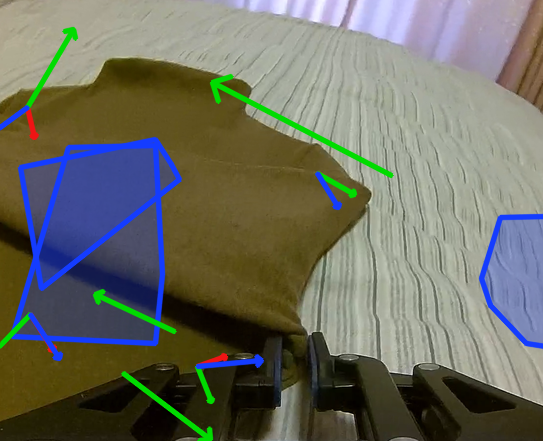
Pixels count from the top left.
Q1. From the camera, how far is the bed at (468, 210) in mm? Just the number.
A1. 307

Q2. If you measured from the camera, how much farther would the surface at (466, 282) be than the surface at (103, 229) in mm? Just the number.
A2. 73

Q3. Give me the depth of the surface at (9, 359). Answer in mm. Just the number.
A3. 106

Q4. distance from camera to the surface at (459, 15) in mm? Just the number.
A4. 1350

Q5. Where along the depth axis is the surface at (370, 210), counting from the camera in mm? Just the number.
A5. 266

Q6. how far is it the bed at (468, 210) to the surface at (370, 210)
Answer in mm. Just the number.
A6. 118

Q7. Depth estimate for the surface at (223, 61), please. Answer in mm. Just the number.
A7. 510

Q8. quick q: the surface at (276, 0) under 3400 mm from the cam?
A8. yes

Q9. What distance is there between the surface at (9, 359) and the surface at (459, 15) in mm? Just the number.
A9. 1880

